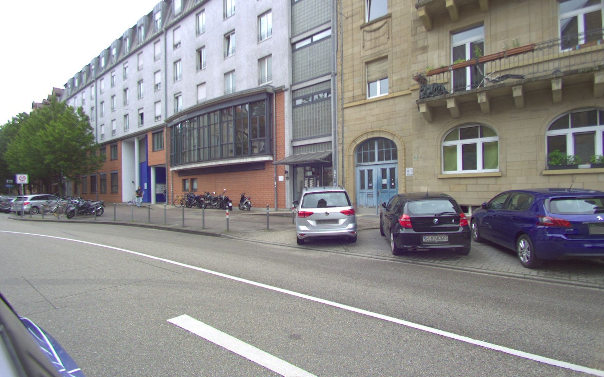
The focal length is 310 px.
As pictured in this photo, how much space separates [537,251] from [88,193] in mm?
48524

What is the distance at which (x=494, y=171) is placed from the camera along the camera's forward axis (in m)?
11.6

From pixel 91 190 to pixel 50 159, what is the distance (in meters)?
11.5

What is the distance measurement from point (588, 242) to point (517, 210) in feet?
4.77

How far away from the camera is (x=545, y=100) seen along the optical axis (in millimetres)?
10373

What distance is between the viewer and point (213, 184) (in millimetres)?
23385

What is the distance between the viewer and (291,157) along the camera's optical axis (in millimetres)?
18340

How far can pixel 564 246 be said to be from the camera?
5357mm

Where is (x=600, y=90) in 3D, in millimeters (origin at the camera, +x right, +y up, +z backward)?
(8999, 2813, -9313)

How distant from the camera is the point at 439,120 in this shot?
1252cm

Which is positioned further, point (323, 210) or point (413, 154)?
point (413, 154)

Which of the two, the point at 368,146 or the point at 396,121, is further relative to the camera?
the point at 368,146

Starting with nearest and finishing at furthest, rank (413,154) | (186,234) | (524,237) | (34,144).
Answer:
(524,237)
(186,234)
(413,154)
(34,144)

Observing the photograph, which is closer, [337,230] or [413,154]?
[337,230]

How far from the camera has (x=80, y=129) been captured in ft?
104

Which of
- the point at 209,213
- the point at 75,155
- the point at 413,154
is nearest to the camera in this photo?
the point at 413,154

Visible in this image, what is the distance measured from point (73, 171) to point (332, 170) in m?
31.3

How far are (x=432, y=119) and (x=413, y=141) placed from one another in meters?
1.24

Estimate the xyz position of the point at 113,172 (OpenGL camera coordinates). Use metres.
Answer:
(-21.28, 1.67, -36.35)

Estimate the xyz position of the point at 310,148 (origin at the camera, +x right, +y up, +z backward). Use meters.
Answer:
(0.77, 2.19, -17.97)

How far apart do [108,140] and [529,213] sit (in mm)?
41634

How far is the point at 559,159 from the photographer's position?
10.2 metres

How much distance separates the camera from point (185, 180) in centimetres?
2648
